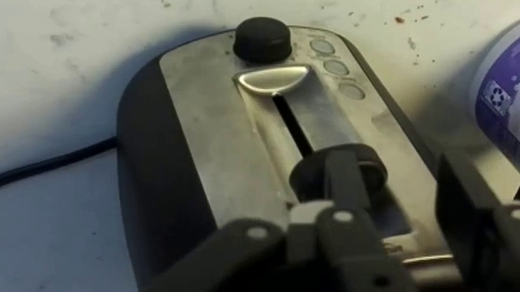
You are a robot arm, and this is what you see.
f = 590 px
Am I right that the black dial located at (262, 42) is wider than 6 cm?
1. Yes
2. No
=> 2. No
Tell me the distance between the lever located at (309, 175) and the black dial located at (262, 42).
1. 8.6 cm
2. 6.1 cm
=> 1. 8.6 cm
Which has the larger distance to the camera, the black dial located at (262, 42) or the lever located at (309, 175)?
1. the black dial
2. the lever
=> 1. the black dial
